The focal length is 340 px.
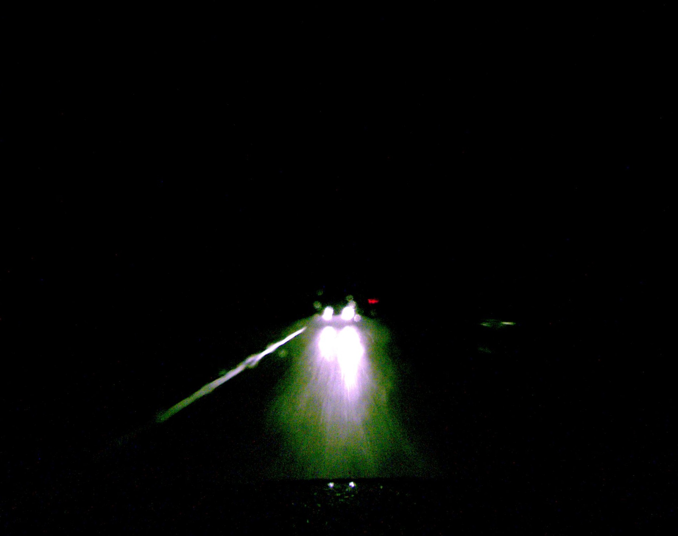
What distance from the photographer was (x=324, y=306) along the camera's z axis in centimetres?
5587

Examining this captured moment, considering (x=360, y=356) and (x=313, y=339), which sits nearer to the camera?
(x=360, y=356)

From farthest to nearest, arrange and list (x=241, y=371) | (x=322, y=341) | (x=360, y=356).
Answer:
(x=322, y=341)
(x=360, y=356)
(x=241, y=371)

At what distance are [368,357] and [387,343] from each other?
3214 mm

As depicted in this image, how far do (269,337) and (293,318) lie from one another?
51.6 feet

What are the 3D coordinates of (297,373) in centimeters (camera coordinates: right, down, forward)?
(-102, 259, 819)

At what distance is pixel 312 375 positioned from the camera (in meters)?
7.84

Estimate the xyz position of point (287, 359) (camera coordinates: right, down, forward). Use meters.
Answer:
(-1.59, 2.81, 10.37)

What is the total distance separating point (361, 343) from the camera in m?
13.4

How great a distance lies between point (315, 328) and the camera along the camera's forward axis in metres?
23.0

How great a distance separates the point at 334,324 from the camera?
25278 mm

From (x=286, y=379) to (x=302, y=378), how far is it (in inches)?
15.1

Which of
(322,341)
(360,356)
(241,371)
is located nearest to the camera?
(241,371)

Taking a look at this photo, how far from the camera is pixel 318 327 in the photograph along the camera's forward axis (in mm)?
23918

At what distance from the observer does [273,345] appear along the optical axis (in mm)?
12908

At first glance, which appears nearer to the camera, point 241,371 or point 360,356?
point 241,371

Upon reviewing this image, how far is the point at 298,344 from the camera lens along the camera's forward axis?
14002mm

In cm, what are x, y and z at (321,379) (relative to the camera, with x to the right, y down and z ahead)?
(-39, 247, 742)

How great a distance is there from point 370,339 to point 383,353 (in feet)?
14.4

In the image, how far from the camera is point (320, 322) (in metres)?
28.8

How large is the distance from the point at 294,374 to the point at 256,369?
1.40 m

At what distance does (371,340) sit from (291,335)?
15.5 ft
